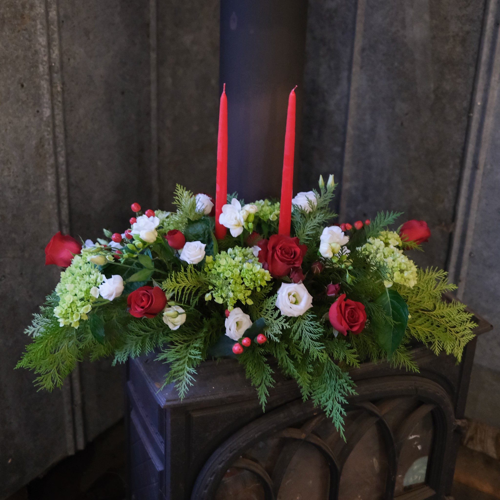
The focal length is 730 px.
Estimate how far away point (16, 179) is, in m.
1.405
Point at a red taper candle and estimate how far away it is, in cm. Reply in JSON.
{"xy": [222, 164], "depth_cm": 113.6}
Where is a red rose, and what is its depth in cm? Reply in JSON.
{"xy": [281, 254], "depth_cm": 108.0}
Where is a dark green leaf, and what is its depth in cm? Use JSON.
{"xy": [398, 317], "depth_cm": 109.0}
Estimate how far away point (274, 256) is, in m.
1.087
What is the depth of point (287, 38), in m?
1.302
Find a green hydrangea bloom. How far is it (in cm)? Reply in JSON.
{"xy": [77, 291], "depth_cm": 109.4}
